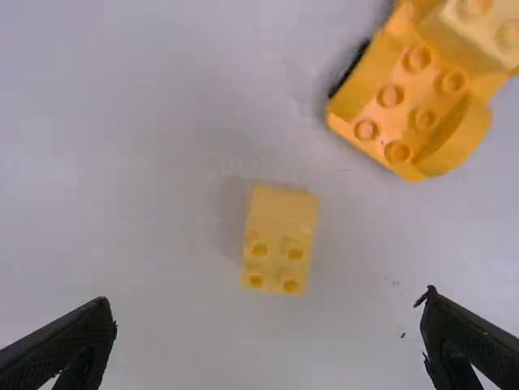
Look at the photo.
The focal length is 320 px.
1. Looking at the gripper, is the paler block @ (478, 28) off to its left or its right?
right
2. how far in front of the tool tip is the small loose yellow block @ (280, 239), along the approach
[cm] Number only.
5.7
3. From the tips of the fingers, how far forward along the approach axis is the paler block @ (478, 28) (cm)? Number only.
5.4
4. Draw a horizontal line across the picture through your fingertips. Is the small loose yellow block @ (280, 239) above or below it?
Above
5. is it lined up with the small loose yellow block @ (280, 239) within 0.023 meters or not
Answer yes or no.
Yes
